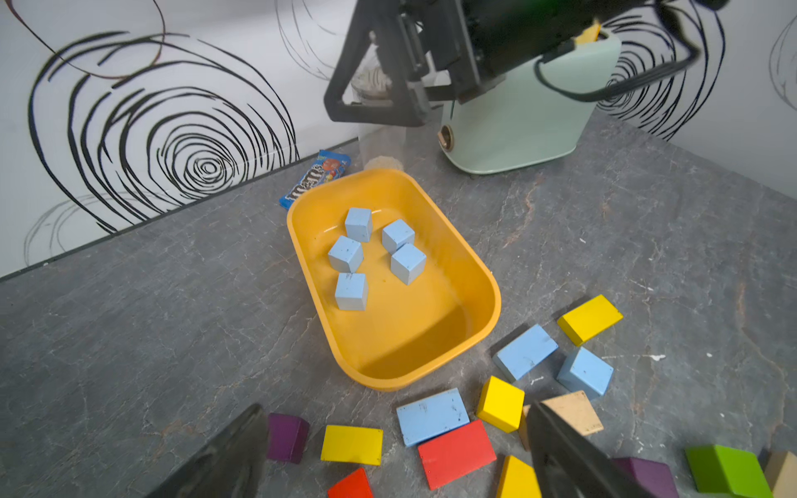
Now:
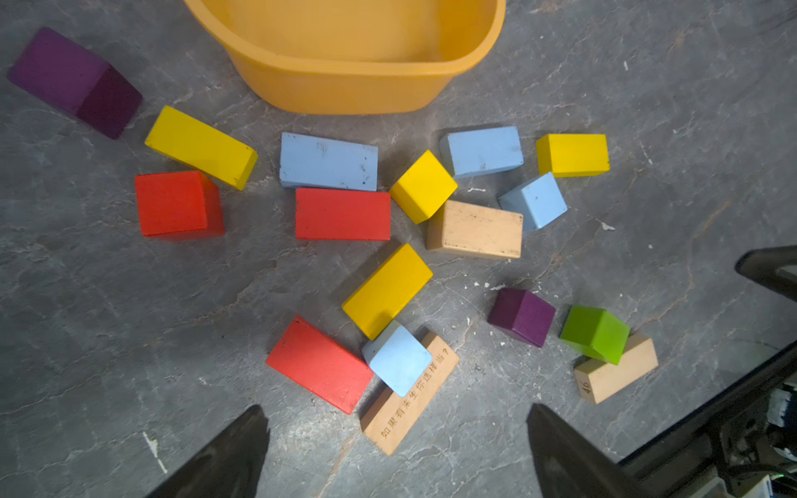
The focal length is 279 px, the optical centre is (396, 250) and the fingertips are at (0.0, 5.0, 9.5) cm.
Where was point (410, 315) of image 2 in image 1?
out of view
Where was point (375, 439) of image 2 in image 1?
out of view
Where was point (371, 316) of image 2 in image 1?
out of view
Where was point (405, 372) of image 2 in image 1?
out of view
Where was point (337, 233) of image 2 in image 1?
[458, 471]
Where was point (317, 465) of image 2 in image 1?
out of view
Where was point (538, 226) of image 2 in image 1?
[601, 392]
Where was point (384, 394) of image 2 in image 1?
out of view
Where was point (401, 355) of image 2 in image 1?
out of view
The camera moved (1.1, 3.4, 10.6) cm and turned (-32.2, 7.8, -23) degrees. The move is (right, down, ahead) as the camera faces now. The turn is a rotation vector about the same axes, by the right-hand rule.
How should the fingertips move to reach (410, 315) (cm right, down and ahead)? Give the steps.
In image 1: out of view, so can't triangulate
Estimated depth ≈ 20.1 cm
Right of the camera ≈ 1.1 cm
Down from the camera ≈ 4.3 cm
From the fingertips = (right, down, depth) - fingertips = (1.1, 4.3, 20.1) - (0.0, 5.0, 9.5) = (1.1, -0.7, 10.6) cm
Between the fingers? no
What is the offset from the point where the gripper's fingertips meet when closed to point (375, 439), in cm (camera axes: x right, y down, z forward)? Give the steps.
In image 1: out of view, so can't triangulate
Estimated depth ≈ 17.6 cm
Right of the camera ≈ -1.3 cm
Down from the camera ≈ 11.2 cm
From the fingertips = (right, down, depth) - fingertips = (-1.3, 11.2, 17.6) - (0.0, 5.0, 9.5) = (-1.3, 6.2, 8.1) cm
Between the fingers? no
